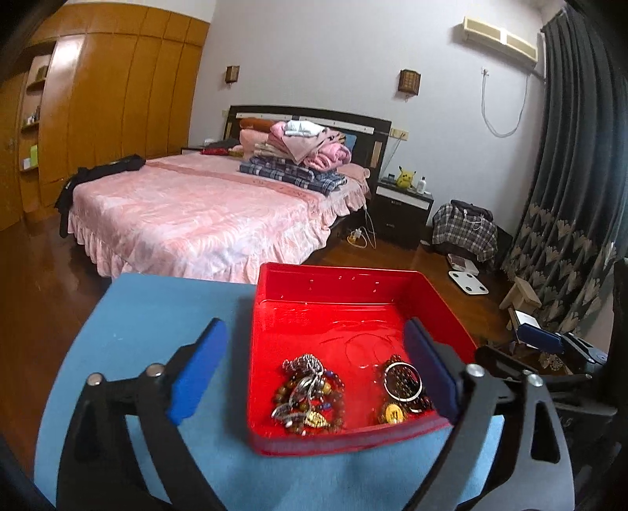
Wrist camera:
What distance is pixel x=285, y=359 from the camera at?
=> approximately 10 inches
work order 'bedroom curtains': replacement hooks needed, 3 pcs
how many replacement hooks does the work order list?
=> 3 pcs
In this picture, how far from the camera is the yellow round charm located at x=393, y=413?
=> approximately 8 inches
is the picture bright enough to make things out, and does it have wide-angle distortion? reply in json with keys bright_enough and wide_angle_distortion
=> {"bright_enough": true, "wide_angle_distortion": true}
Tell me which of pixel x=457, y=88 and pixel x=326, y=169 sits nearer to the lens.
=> pixel x=326, y=169
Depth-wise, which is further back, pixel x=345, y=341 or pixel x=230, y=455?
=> pixel x=345, y=341
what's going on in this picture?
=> a gripper is held over a red tray with two piles of beaded jewelry on a blue surface, in a bedroom with a pink-covered bed behind it.
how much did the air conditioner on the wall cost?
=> can't tell its price from a photo.
